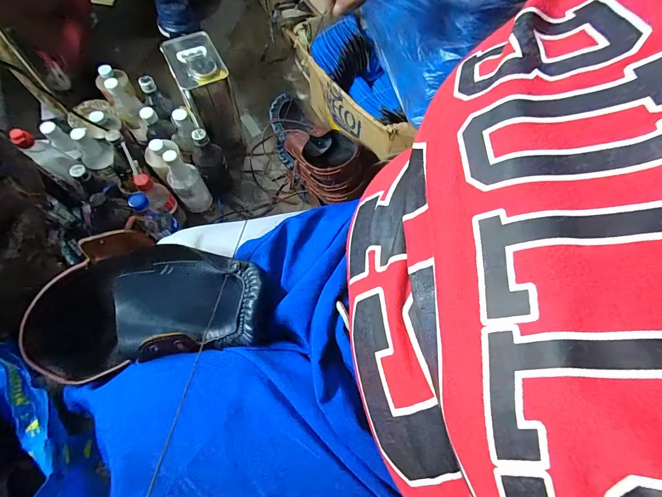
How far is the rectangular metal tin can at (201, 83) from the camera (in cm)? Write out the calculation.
Edges: (182, 35), (234, 147)
True size ≈ 30.6 cm
Size in pixels = sqrt((234 - 182)^2 + (147 - 35)^2) = 123 px
Focal length ≈ 340 px
Distance from the camera = focal length * true size / size in pixels = 340 * 30.6 / 123 = 84.6 cm
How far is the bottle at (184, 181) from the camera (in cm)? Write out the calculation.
Edges: (165, 151), (207, 211)
True size ≈ 16.3 cm
Size in pixels = sqrt((207 - 165)^2 + (211 - 151)^2) = 73 px
Distance from the camera = focal length * true size / size in pixels = 340 * 16.3 / 73 = 75.9 cm
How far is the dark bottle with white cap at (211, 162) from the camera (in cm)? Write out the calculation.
Edges: (193, 130), (229, 191)
True size ≈ 16.6 cm
Size in pixels = sqrt((229 - 193)^2 + (191 - 130)^2) = 71 px
Distance from the camera = focal length * true size / size in pixels = 340 * 16.6 / 71 = 79.5 cm
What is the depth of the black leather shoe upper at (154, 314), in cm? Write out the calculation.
Edges: (17, 338), (261, 280)
True size ≈ 24.2 cm
Size in pixels = sqrt((261 - 17)^2 + (338 - 280)^2) = 251 px
Distance from the camera = focal length * true size / size in pixels = 340 * 24.2 / 251 = 32.8 cm
